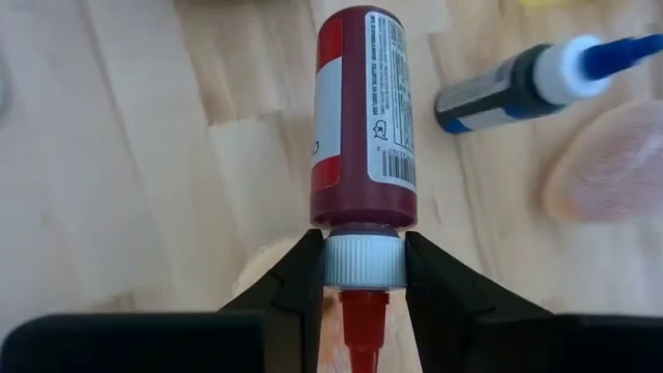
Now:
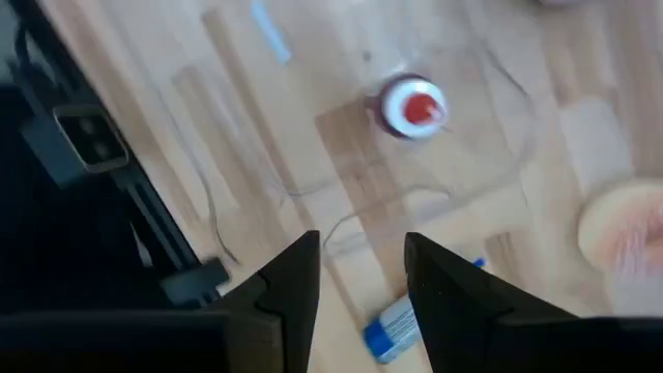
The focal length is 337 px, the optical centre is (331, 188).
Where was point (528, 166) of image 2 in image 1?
[165, 199]
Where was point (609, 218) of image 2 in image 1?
[250, 282]
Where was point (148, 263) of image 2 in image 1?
out of view
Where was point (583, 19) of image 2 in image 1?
[240, 26]
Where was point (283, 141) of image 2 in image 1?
out of view
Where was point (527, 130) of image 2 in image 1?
[164, 147]
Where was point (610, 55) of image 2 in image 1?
[275, 76]
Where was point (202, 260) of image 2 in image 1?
out of view
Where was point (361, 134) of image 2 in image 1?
out of view
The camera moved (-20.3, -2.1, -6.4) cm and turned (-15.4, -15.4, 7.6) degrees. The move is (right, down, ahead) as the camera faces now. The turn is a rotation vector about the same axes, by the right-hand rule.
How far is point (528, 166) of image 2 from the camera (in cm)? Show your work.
In image 1: (165, 199)
Lens distortion: small
Without the rotation = (165, 199) rotated by (15.4, 15.4, -7.6) degrees = (262, 125)
Parallax in x = 262 - 528 = -266 px
Pixels from centre = 262 - 331 = -69 px
Depth = (focal length × move right - pixels from centre × move ahead) / parallax = (337 × (-20.3) - (-69) × (-6.4)) / (-266) = (-6841.1 - 441.6) / (-266) = -7282.7 / (-266) = 27.4 cm
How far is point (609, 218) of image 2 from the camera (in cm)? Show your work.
In image 1: (250, 282)
Lens distortion: small
Without the rotation = (250, 282) rotated by (15.4, 15.4, -7.6) degrees = (350, 191)
Parallax in x = 350 - 609 = -259 px
Pixels from centre = 350 - 331 = 19 px
Depth = (focal length × move right - pixels from centre × move ahead) / parallax = (337 × (-20.3) - 19 × (-6.4)) / (-259) = (-6841.1 - (-121.6)) / (-259) = -6719.5 / (-259) = 25.9 cm
